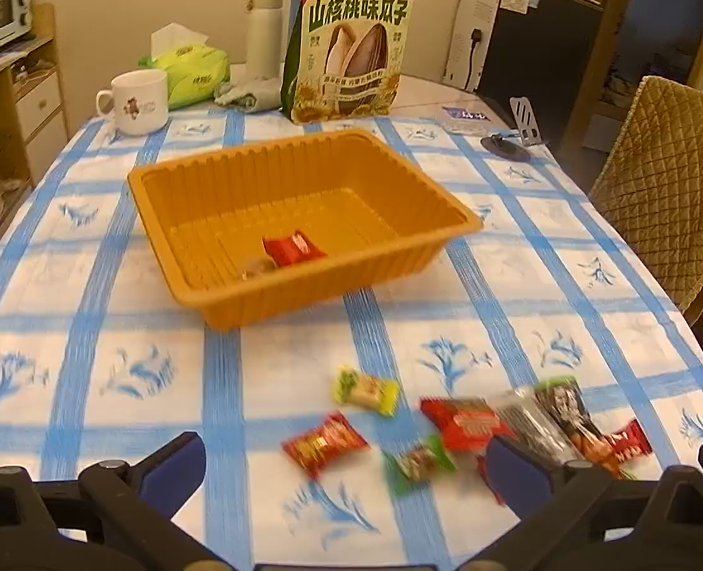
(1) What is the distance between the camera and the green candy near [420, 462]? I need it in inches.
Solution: About 11.1 inches.
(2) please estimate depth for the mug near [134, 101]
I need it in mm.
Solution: About 576 millimetres.
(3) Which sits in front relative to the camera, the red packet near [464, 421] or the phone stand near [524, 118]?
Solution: The red packet.
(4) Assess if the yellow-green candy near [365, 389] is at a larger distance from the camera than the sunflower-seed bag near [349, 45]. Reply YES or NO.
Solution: NO.
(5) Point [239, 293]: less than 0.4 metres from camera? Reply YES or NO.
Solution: YES.
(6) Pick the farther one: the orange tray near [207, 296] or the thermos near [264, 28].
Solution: The thermos.
